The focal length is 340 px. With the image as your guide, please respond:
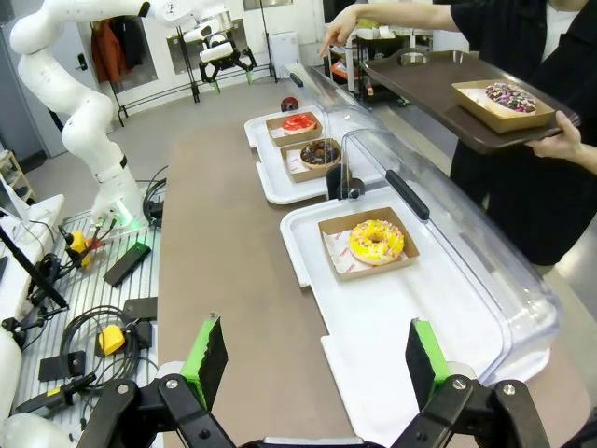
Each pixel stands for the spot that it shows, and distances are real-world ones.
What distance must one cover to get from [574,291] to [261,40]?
13.042 ft

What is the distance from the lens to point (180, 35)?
131.14 inches

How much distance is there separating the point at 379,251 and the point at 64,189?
10.968 ft

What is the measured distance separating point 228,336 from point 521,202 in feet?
2.021

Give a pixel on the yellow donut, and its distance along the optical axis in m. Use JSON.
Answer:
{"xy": [375, 240], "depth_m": 0.572}

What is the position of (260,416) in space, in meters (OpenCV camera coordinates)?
(-0.052, 0.247, 0.405)

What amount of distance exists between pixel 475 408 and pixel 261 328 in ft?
1.458

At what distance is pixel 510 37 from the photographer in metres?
0.489

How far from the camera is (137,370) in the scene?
62.2cm

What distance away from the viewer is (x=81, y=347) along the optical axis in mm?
662

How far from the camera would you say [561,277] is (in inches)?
56.75

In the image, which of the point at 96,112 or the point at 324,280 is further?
the point at 96,112

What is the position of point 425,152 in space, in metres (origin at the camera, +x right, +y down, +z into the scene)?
(0.969, -0.609, 2.425)

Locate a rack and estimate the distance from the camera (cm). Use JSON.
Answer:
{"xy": [84, 308], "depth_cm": 75.6}

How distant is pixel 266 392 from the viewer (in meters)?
0.431

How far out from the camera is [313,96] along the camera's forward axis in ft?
2.209

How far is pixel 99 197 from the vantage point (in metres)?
0.918

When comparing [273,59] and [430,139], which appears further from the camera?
[273,59]

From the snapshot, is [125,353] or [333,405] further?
[125,353]
